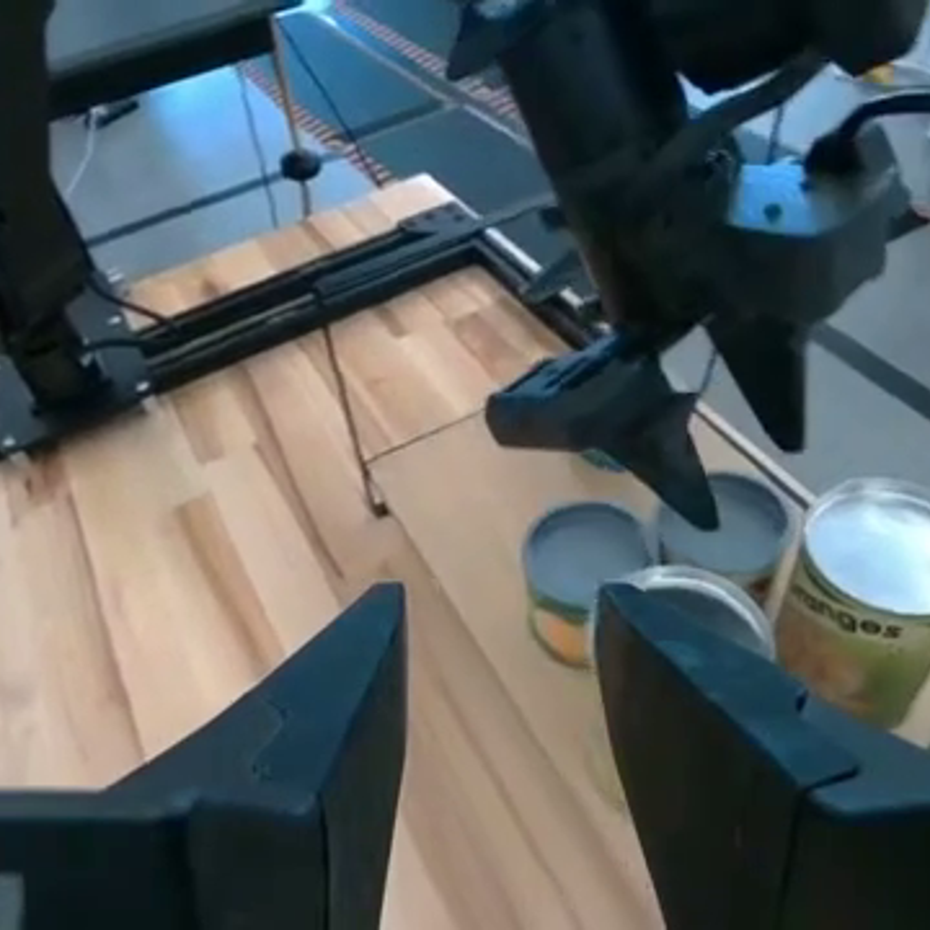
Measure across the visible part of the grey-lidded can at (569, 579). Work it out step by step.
True span ≈ 7.4 cm
Edges: (535, 634), (615, 507)
Span in pixels = √((615 - 535)² + (634 - 507)²) = 150 px
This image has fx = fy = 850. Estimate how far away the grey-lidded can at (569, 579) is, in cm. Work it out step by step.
Depth = focal length · true span / span in pixels = 850 · 7.4 / 150 = 41.9 cm
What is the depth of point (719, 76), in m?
0.275
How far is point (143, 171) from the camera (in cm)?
289.7
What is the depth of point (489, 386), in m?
0.647
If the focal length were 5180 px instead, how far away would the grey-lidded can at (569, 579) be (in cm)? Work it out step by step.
Depth = focal length · true span / span in pixels = 5180 · 7.4 / 150 = 255.5 cm
